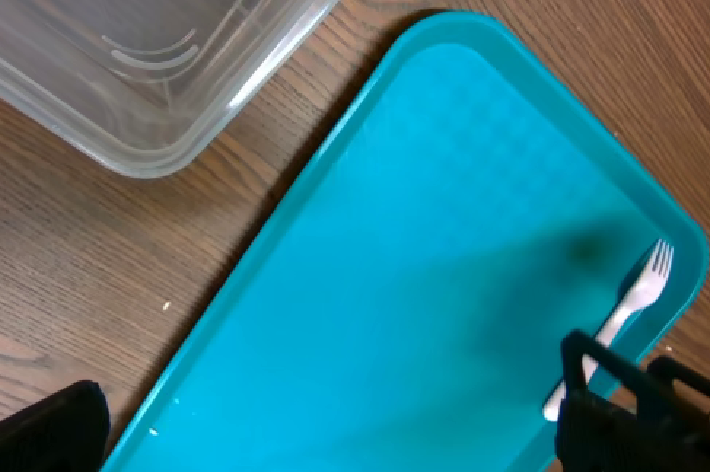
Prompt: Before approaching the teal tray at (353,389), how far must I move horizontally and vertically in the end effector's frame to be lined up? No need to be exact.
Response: right: 14 millimetres, down: 161 millimetres

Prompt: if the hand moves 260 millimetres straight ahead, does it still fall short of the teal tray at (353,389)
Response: no

